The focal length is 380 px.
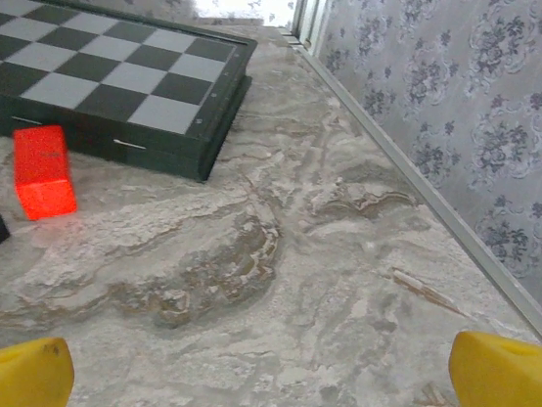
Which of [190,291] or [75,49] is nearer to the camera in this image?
[190,291]

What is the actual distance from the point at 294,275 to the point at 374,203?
10.2 cm

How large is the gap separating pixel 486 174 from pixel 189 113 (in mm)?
273

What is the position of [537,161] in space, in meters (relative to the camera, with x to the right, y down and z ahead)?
(0.215, -0.034, 0.314)

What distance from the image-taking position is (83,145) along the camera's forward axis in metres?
0.28

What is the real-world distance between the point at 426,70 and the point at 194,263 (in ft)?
1.07

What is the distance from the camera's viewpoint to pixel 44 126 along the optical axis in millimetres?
258

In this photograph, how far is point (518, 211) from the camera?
1.095ft

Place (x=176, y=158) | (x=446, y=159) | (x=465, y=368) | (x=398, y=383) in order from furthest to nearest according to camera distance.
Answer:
(x=446, y=159), (x=176, y=158), (x=398, y=383), (x=465, y=368)

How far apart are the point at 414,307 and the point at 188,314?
0.14 metres

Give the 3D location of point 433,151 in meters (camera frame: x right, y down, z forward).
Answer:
(0.173, -0.056, 0.413)

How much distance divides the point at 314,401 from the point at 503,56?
12.49 inches

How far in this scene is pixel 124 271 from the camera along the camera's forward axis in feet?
0.74

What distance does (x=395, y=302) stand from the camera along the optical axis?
242 millimetres

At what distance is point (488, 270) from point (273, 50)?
1.137 feet

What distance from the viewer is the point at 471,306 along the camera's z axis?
25.0 centimetres

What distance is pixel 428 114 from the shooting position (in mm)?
414

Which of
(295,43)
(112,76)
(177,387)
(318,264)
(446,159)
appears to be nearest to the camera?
(177,387)

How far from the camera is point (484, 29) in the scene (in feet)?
1.13

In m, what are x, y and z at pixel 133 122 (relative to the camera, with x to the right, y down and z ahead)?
(-0.096, -0.056, 0.263)

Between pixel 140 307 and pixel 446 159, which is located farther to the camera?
pixel 446 159

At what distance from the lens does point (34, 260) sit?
21.9cm
